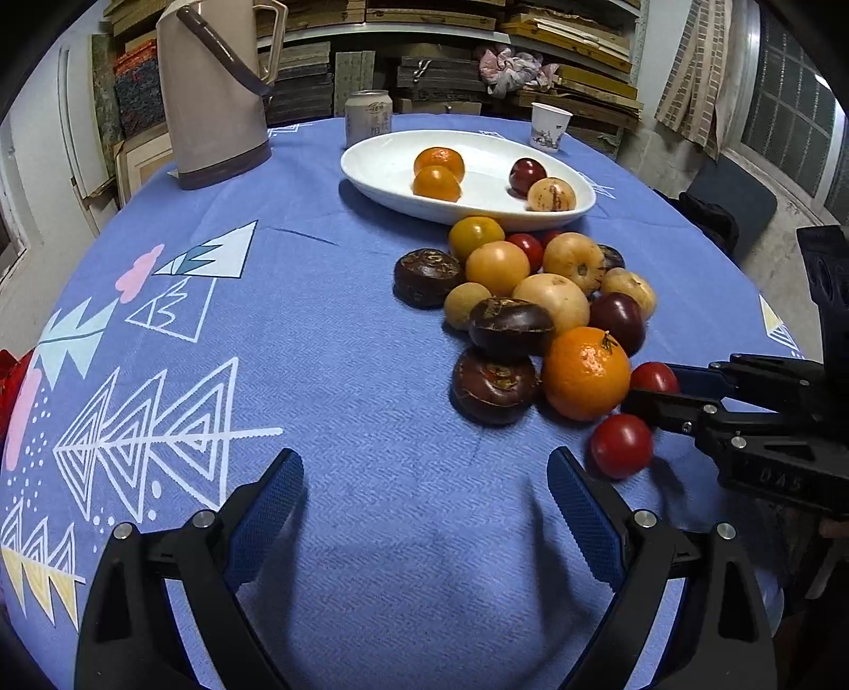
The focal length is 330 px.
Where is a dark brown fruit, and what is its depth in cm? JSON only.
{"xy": [425, 274], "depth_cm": 18.3}
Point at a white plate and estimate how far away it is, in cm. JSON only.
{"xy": [378, 166], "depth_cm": 30.9}
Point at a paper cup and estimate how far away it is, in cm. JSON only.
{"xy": [549, 123], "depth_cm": 41.2}
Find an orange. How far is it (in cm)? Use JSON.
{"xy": [585, 365], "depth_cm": 13.1}
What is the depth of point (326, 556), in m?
0.11
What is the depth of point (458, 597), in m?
0.10
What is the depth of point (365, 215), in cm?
25.7
